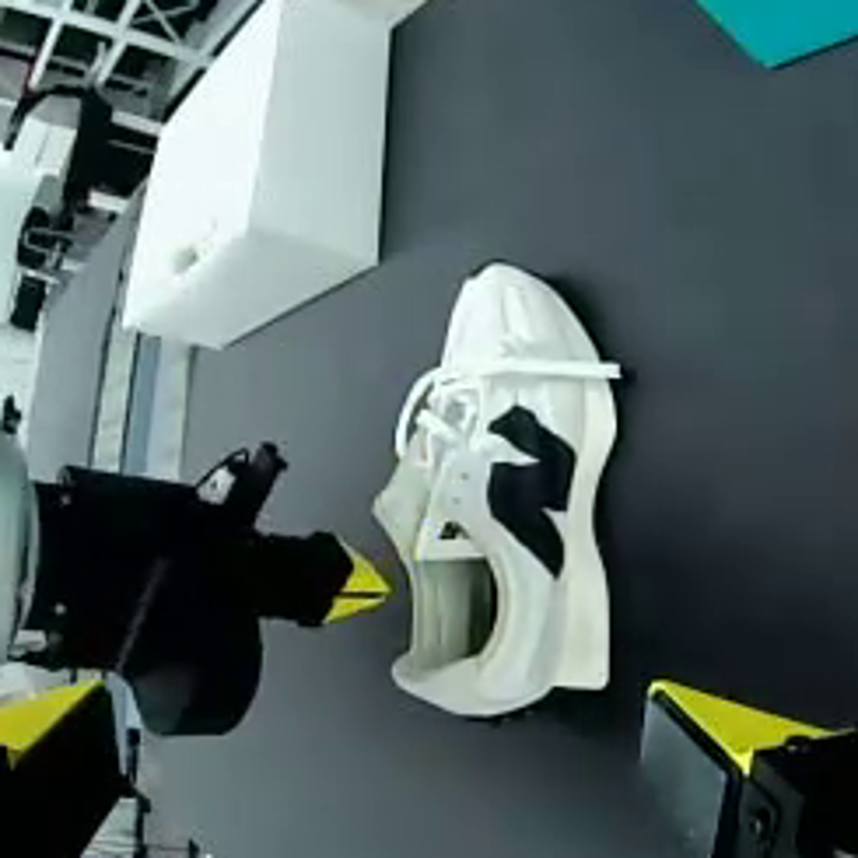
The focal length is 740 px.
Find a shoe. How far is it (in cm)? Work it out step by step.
Pixel: (506, 439)
Endpoints: (387, 486), (597, 494)
Size in pixels = sqrt((597 - 387)^2 + (494 - 486)^2) = 210 px
Actual size: about 12.7 cm
Depth = focal length * actual size / size in pixels = 740 * 12.7 / 210 = 44.8 cm
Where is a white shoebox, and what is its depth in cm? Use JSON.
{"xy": [264, 197], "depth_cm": 61.9}
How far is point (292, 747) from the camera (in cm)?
68.6
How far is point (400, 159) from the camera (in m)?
0.690
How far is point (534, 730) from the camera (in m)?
0.449
